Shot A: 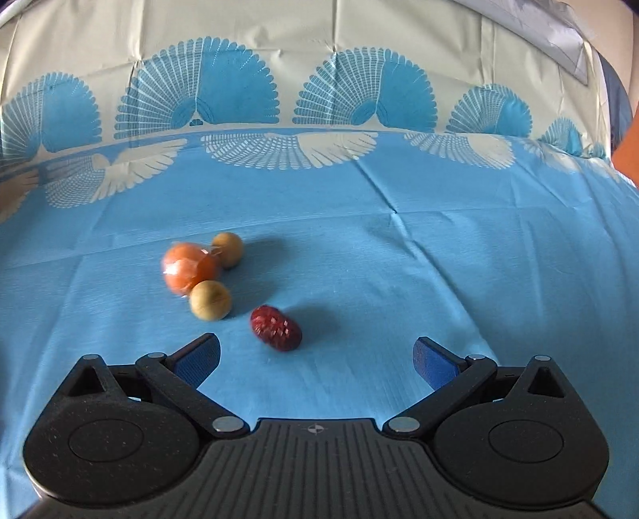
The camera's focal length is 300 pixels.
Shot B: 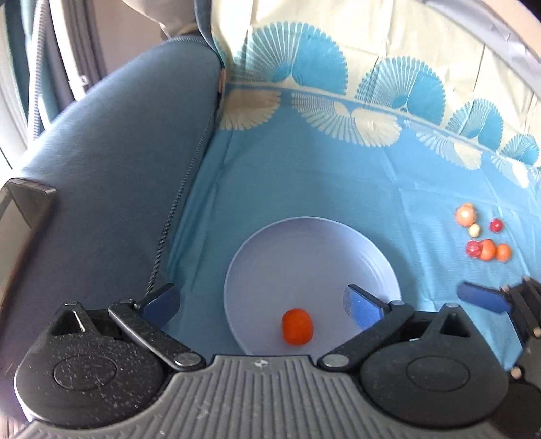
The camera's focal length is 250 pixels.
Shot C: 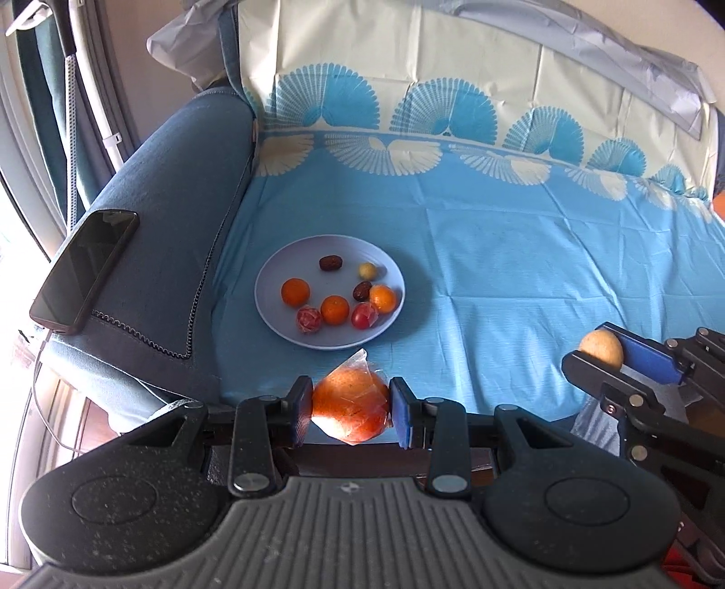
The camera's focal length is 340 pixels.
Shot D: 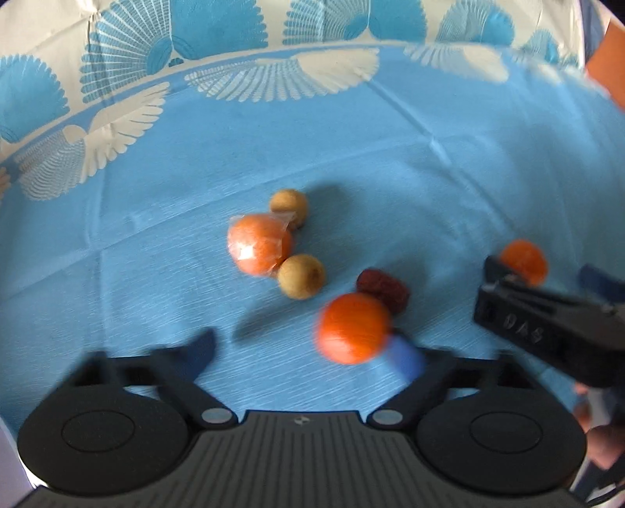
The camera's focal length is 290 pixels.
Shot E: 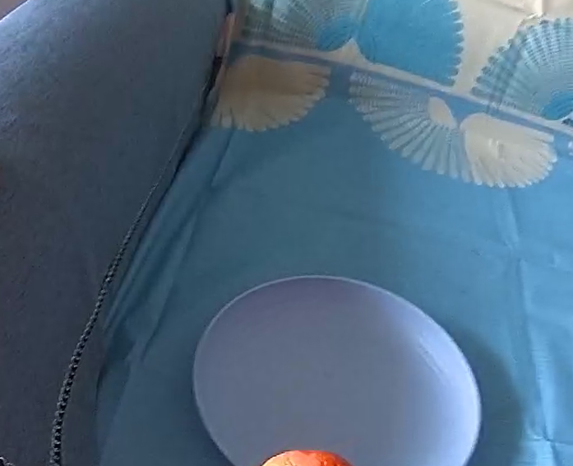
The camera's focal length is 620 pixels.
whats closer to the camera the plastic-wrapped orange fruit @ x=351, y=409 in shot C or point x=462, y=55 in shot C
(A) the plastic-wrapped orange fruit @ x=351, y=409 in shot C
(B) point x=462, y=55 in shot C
A
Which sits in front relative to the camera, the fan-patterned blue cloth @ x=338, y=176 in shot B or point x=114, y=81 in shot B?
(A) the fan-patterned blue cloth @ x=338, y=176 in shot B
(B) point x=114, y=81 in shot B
B
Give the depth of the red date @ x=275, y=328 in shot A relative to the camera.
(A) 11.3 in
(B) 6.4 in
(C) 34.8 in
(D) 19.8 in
B
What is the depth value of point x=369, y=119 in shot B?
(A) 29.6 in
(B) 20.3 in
B
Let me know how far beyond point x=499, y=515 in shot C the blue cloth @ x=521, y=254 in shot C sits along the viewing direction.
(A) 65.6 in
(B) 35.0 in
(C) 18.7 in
C
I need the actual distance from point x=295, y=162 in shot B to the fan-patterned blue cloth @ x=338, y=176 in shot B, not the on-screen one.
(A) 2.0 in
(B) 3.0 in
B
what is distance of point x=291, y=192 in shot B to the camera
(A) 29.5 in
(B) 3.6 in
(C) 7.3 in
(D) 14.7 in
D
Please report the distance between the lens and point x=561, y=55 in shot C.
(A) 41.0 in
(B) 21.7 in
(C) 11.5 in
B
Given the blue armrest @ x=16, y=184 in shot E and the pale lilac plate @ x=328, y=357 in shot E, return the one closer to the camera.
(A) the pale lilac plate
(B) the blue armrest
B
